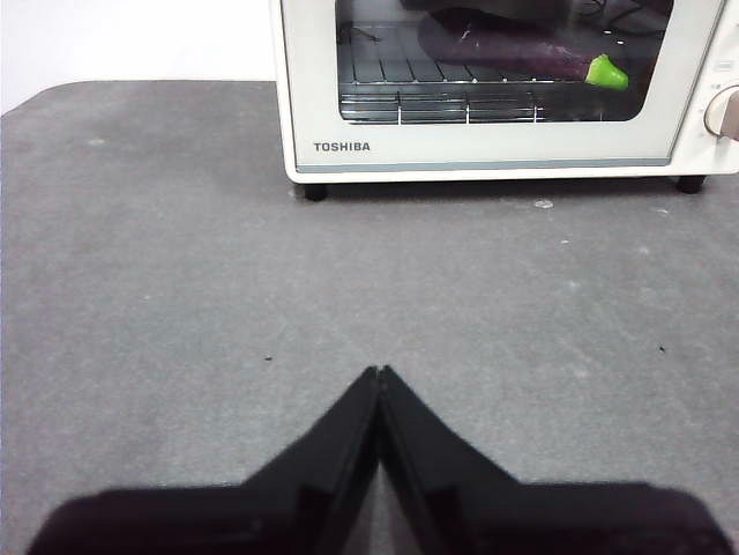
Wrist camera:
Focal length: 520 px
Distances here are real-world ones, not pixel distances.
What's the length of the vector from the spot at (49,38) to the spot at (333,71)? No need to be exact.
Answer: 52cm
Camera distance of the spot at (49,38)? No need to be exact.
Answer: 66cm
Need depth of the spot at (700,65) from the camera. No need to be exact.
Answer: 37cm
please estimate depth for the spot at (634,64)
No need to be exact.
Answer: 37cm
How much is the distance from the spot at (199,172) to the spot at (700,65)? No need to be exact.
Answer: 40cm
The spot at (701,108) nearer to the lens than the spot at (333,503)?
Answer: no
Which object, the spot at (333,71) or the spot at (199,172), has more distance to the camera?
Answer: the spot at (199,172)
